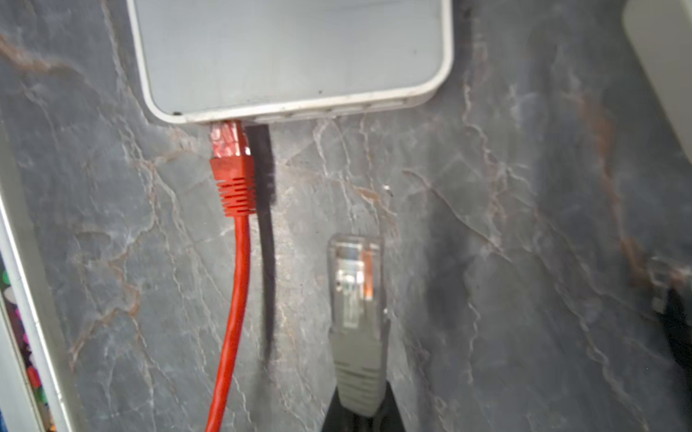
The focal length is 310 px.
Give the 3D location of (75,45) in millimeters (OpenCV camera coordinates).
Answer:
(-111, -66, 135)

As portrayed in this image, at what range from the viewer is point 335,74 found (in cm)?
10.0

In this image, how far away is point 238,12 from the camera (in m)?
0.101

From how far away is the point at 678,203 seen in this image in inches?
4.36

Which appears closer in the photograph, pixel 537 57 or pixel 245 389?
pixel 537 57

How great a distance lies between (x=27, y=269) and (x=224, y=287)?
10.3 centimetres

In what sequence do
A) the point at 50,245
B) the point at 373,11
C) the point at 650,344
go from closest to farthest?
the point at 373,11, the point at 650,344, the point at 50,245

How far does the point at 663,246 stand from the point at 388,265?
4.14 inches

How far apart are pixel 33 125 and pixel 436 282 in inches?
7.33

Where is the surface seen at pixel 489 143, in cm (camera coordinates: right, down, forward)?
(5.5, -2.6, 11.7)

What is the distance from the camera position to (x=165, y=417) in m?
0.156

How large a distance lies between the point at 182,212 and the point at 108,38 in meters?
0.071

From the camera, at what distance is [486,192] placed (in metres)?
0.120

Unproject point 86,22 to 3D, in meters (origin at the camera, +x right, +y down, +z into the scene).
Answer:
(-0.105, -0.074, 0.133)

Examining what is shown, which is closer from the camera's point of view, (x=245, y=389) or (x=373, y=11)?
(x=373, y=11)

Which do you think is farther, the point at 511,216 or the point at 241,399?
the point at 241,399

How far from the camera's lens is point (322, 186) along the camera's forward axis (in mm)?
129

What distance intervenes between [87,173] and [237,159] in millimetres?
78

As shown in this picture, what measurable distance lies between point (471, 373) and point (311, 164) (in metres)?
0.108

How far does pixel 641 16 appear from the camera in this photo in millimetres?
98

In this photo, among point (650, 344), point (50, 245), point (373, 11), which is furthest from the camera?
point (50, 245)

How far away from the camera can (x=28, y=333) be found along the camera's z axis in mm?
164

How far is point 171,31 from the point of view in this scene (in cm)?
10.5
